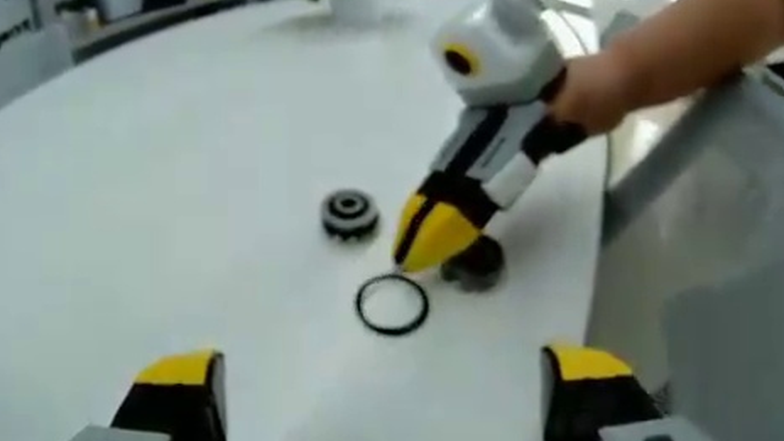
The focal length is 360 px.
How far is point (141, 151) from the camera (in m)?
0.355
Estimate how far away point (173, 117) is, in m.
0.423
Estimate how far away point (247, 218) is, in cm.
27.6
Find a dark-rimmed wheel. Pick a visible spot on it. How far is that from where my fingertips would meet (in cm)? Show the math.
Where the fingertips would meet: at (385, 355), depth ≈ 11.6 cm
Dark-rimmed wheel: at (348, 217), depth ≈ 25.5 cm
Forward = object depth - fingertip depth = 25.5 - 11.6 = 13.9 cm
Right of the fingertips ≈ -2.2 cm
Down from the fingertips ≈ -3.7 cm
Straight-line distance = √(forward² + right² + down²) = √(13.9² + (-2.2)² + (-3.7)²) = 14.6 cm
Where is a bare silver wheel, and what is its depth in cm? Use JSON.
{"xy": [477, 262], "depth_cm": 22.1}
